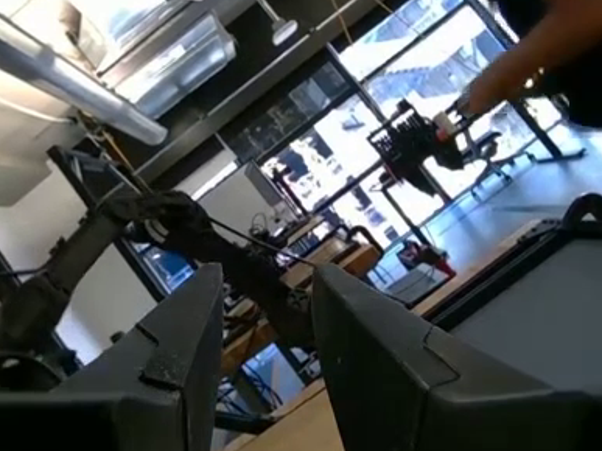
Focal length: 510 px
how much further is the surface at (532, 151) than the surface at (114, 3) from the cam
1.20 meters
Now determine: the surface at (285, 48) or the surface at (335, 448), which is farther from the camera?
the surface at (285, 48)
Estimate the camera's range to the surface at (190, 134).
4.26 meters
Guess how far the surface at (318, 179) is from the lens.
4.35 meters
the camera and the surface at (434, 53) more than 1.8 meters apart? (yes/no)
yes
